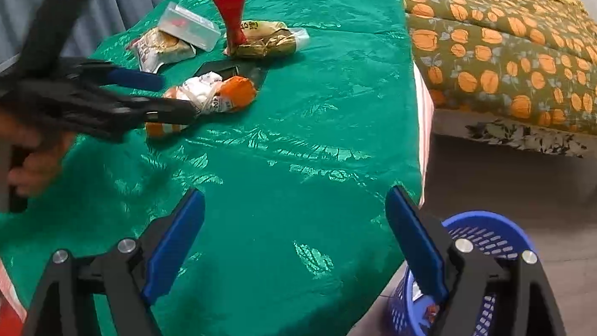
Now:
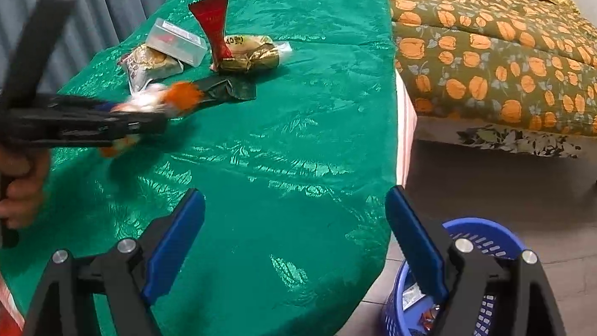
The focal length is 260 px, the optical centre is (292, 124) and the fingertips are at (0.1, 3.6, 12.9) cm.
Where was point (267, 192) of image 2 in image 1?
[288, 176]
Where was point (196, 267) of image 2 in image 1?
[210, 255]
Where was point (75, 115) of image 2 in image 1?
[85, 96]
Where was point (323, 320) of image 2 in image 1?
[345, 310]
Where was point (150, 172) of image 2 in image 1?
[164, 156]
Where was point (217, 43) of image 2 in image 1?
[234, 29]
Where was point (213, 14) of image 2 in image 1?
[232, 0]
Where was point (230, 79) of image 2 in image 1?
[243, 64]
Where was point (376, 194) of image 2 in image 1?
[401, 178]
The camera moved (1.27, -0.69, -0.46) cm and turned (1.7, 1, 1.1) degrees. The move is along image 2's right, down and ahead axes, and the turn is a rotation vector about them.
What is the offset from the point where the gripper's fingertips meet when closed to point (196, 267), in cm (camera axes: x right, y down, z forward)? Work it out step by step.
In image 1: (210, 255)
Lens distortion: too large to triangulate
Depth ≈ 14.0 cm
Right of the camera ≈ -6.2 cm
Down from the camera ≈ 9.1 cm
From the fingertips = (right, down, depth) - fingertips = (-6.2, 9.1, 14.0) - (0.1, 3.6, 12.9) = (-6.3, 5.5, 1.1) cm
Between the fingers? no
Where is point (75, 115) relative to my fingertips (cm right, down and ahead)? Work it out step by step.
In image 1: (85, 96)
Lens distortion: too large to triangulate
Depth ≈ 12.3 cm
Right of the camera ≈ -13.9 cm
Down from the camera ≈ -0.6 cm
From the fingertips = (right, down, depth) - fingertips = (-13.9, -0.6, 12.3) - (0.1, 3.6, 12.9) = (-14.0, -4.2, -0.6) cm
Between the fingers? no
